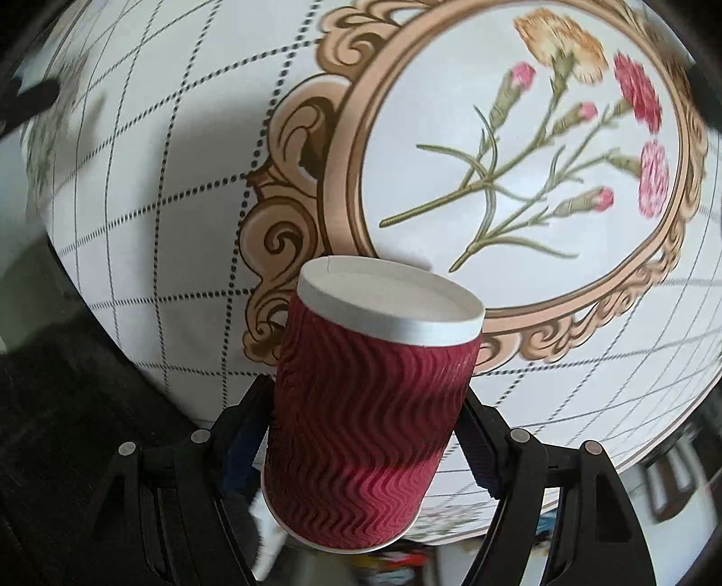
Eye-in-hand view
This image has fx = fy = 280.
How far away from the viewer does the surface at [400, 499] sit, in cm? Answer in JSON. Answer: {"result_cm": 7.7}
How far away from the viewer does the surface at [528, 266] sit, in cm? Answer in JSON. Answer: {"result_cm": 10.1}
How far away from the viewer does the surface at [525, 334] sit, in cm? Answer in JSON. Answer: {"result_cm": 11.7}
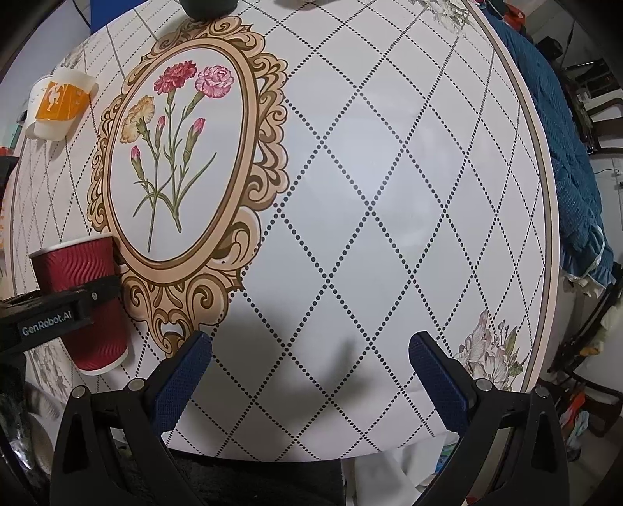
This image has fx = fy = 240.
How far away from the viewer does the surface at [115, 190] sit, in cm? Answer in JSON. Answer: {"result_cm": 14.3}
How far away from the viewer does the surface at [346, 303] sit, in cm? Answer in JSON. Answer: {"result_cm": 16.8}
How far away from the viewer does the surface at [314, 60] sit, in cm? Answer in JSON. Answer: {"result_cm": 14.0}
